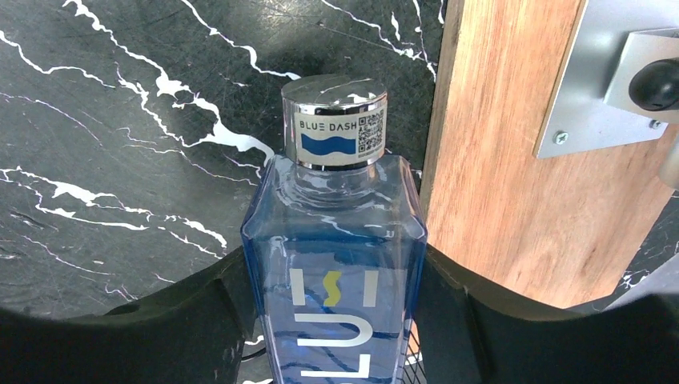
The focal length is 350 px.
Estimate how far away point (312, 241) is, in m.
0.103
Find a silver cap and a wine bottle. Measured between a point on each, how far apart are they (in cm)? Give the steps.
Silver cap: at (335, 120), depth ≈ 9.9 cm
Wine bottle: at (332, 241), depth ≈ 10.2 cm
Offset in the image plane ≈ 3.5 cm
Depth offset = 10.2 - 9.9 = 0.3 cm
Straight-line distance = sqrt(offset in the image plane^2 + depth offset^2) = sqrt(3.5^2 + 0.3^2) = 3.5 cm
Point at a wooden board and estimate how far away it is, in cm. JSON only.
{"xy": [512, 160], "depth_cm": 20.1}
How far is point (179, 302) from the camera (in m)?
0.075
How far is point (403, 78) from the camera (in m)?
0.170
